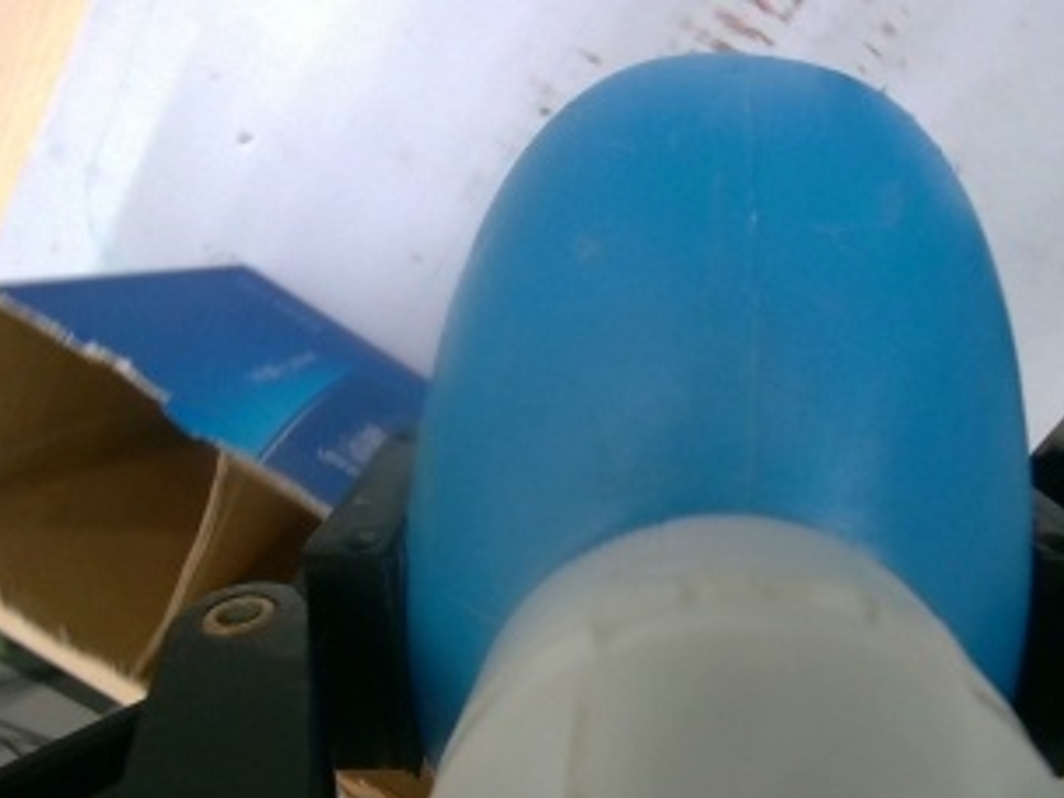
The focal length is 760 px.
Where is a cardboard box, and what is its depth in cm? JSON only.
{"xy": [57, 421], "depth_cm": 31.7}
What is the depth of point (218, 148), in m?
0.377
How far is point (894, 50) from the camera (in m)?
0.340
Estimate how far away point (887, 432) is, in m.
0.068
